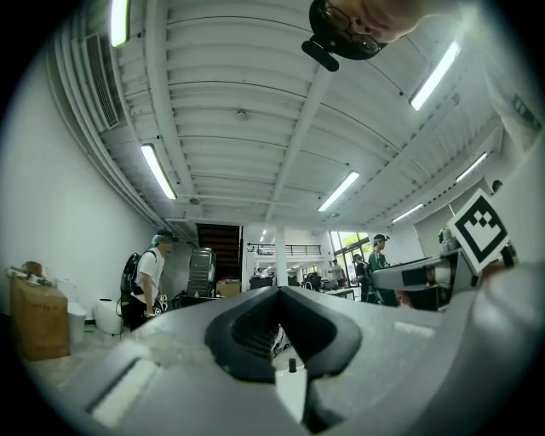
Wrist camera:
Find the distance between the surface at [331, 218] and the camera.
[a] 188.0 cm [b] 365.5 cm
b
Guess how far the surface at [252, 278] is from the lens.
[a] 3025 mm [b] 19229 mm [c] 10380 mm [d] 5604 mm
a
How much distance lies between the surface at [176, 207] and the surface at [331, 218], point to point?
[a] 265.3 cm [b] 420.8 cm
b
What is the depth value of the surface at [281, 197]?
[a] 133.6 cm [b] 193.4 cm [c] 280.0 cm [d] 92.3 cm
c
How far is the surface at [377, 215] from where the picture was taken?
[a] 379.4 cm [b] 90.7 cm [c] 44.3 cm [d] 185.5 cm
a
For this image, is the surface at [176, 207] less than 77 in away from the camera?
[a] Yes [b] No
b
